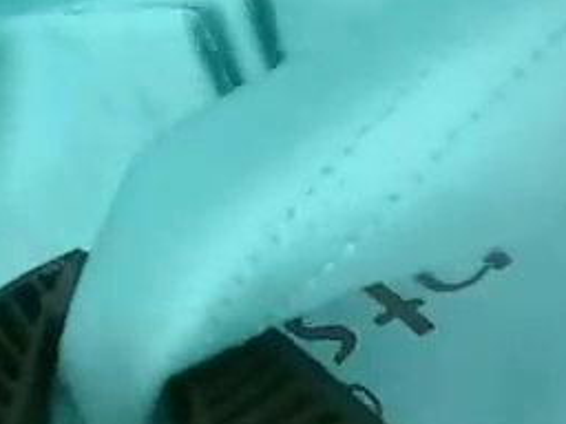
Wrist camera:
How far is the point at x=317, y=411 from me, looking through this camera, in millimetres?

104 millimeters

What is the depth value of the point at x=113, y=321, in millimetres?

115 millimeters

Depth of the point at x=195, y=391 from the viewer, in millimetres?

108 millimeters

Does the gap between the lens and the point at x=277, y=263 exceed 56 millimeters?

yes

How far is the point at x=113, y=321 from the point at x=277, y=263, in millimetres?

21 millimeters

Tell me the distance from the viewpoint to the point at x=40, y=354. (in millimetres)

111 millimeters

